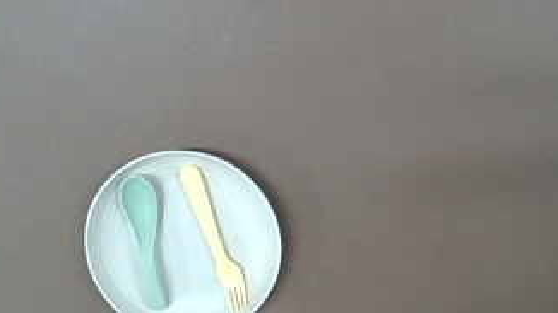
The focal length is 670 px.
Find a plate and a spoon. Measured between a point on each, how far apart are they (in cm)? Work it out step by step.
Plate: pixel (184, 242), depth ≈ 68.5 cm
Spoon: pixel (148, 235), depth ≈ 67.5 cm
Difference in the image plane ≈ 3.6 cm
Depth difference = 68.5 - 67.5 = 1.0 cm
Distance = sqrt(difference in the image plane^2 + depth difference^2) = sqrt(3.6^2 + 1.0^2) = 3.7 cm
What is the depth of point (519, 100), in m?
0.653
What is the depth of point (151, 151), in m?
0.672
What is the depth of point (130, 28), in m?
0.650
